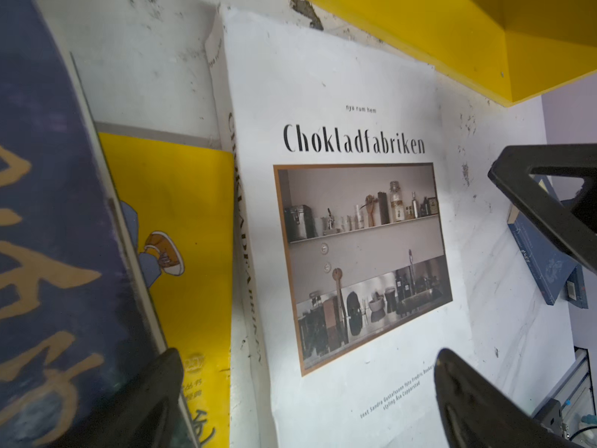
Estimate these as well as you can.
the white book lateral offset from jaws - 0.01 m right
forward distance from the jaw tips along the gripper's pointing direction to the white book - 0.11 m
